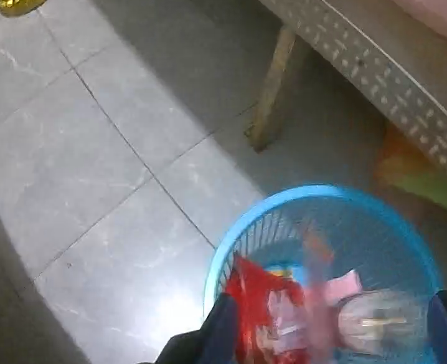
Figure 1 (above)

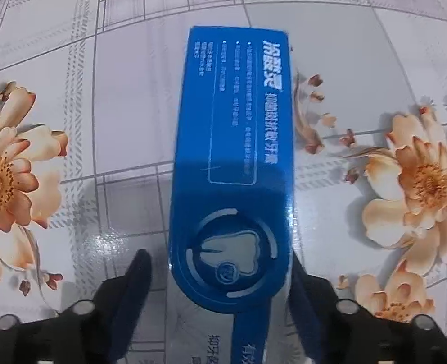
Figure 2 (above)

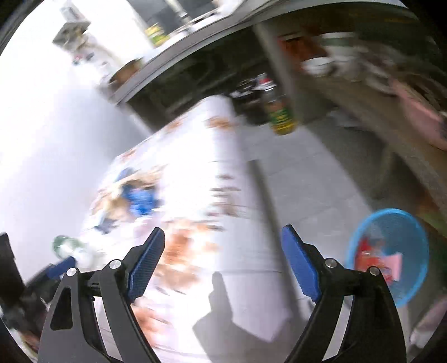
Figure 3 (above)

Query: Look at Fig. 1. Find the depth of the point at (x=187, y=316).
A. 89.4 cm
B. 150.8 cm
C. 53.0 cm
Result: C
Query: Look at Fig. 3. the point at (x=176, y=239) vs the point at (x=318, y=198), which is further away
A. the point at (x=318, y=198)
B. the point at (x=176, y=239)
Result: A
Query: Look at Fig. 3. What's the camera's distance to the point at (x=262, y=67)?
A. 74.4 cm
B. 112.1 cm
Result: B
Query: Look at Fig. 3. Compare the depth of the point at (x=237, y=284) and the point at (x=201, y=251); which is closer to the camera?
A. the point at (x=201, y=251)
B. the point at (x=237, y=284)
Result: B
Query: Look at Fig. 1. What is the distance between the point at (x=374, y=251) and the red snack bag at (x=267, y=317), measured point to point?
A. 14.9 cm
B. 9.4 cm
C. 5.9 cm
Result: A
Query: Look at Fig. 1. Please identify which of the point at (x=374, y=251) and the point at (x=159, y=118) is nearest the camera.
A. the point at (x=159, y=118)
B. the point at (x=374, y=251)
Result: B
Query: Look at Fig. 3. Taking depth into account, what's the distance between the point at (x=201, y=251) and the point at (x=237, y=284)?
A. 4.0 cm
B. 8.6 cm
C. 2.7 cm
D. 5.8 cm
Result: D
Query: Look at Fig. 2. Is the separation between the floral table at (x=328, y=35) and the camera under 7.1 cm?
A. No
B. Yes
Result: A
